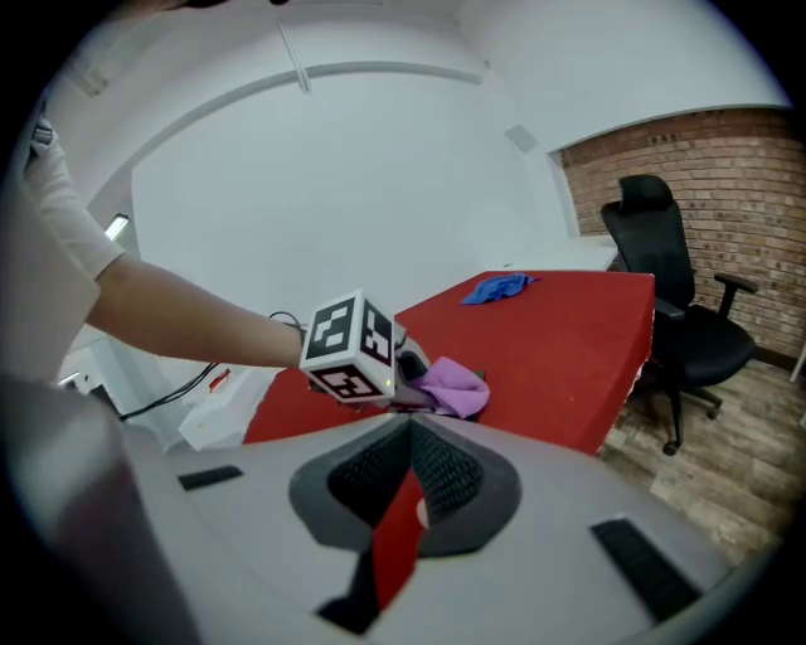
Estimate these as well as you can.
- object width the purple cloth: 65 mm
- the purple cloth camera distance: 258 mm
